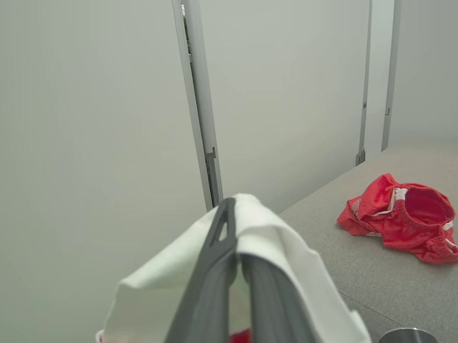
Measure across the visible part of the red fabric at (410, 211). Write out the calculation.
Actual size ≈ 12.8 cm
Edges: (396, 249), (421, 184)
Size in pixels = √((421 − 396)² + (249 − 184)²) = 70 px
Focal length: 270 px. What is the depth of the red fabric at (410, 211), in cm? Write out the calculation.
Distance from the camera = focal length × actual size ÷ size in pixels = 270 × 12.8 ÷ 70 = 49.4 cm
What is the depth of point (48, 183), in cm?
50.8
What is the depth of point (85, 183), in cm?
55.6
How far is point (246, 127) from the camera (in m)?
0.850
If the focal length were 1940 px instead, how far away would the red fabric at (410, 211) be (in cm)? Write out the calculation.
Distance from the camera = focal length × actual size ÷ size in pixels = 1940 × 12.8 ÷ 70 = 354.7 cm
